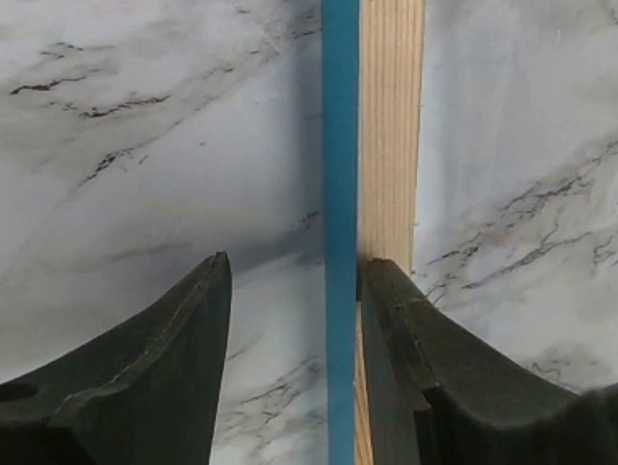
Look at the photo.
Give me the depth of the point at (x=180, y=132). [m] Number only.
0.14
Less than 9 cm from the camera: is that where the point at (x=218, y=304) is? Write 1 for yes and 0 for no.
0
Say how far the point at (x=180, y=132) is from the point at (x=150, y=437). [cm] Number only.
8
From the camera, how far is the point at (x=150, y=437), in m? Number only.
0.08
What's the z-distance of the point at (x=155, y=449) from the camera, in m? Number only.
0.08
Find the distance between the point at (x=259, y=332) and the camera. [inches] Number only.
7
